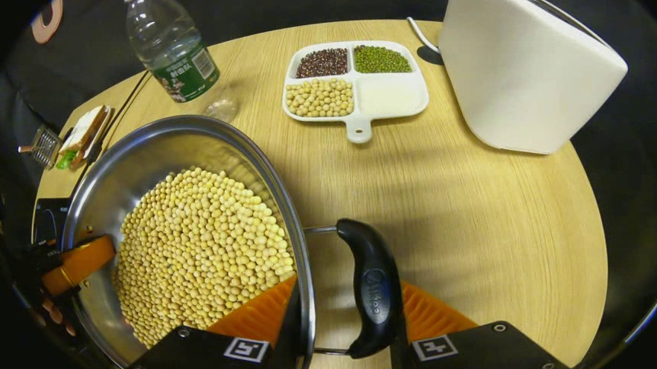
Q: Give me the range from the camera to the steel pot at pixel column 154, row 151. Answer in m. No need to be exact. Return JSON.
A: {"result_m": 0.20}
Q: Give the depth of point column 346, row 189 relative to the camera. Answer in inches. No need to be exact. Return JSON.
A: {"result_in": 9}
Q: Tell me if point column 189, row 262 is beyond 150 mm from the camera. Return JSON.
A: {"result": true}
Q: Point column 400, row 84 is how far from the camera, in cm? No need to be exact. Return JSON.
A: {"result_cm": 26}
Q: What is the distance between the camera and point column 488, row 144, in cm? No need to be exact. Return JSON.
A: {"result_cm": 21}
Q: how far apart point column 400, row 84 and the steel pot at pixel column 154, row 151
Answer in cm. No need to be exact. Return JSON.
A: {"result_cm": 27}
